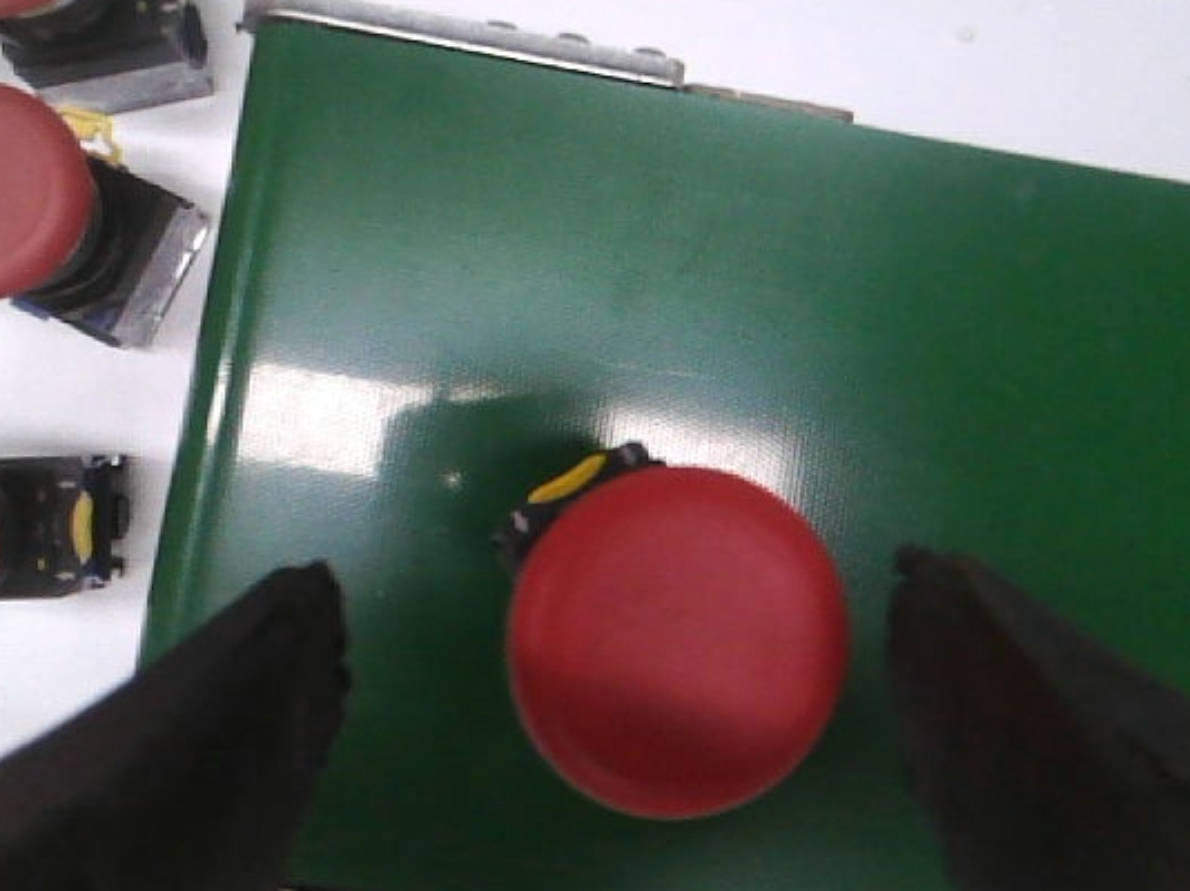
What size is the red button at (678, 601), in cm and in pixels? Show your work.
Real size ≈ 4.0 cm
Endpoints: (678, 468), (678, 816)
Size in the image = 816 - 468 = 348 px
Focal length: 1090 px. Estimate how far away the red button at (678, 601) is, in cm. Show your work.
Distance = focal length * real size / size in the image = 1090 * 4.0 / 348 = 12.5 cm
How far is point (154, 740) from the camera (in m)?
0.080
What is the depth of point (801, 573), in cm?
13.0
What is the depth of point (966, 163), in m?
0.204
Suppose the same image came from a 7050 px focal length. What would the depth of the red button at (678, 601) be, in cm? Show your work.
Distance = focal length * real size / size in the image = 7050 * 4.0 / 348 = 81.0 cm
